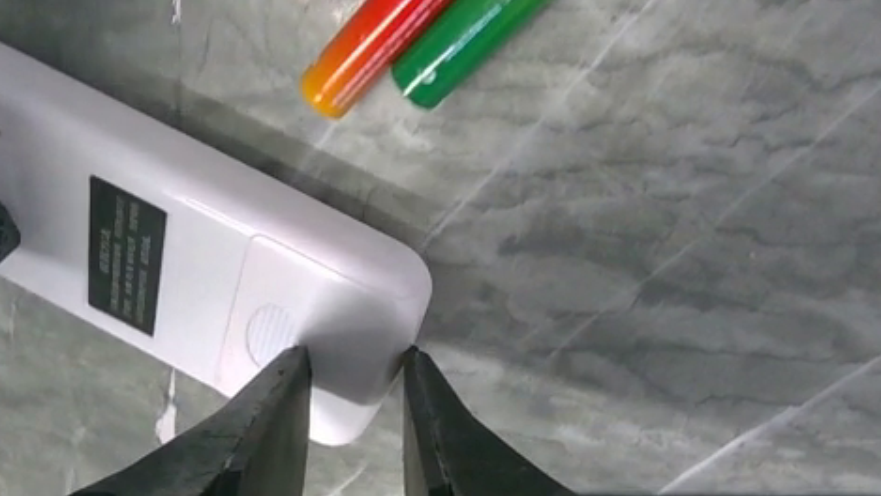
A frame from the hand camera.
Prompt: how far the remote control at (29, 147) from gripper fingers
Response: 0.077 m

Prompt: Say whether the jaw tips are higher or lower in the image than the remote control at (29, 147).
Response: lower

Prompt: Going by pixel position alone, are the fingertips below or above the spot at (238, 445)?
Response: above

